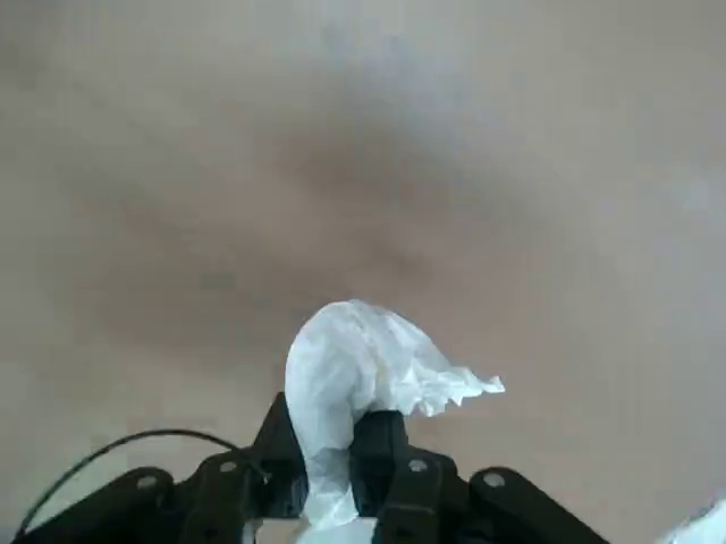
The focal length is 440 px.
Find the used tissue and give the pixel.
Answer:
(357, 373)

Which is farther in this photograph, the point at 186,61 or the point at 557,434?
the point at 557,434

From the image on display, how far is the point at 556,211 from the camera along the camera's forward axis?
316 mm

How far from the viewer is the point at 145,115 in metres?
0.289

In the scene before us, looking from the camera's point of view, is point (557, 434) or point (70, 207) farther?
point (557, 434)

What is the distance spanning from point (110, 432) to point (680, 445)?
0.545m

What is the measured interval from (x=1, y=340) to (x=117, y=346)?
9.8cm

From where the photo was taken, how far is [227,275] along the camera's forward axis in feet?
1.117

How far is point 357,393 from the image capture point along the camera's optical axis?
131 mm

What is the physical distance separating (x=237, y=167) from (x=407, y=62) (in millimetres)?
132

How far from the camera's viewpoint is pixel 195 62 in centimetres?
27.5

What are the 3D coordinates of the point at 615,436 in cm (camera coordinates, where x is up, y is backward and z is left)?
(-15.2, -41.2, -23.6)

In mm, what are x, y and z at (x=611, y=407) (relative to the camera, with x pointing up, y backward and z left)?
(-119, -397, -224)

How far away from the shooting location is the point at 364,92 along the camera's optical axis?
282 millimetres

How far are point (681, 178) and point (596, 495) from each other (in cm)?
33.0

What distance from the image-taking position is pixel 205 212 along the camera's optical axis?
12.53 inches

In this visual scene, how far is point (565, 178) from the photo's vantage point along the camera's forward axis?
0.305m

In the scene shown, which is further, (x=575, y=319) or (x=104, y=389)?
(x=104, y=389)
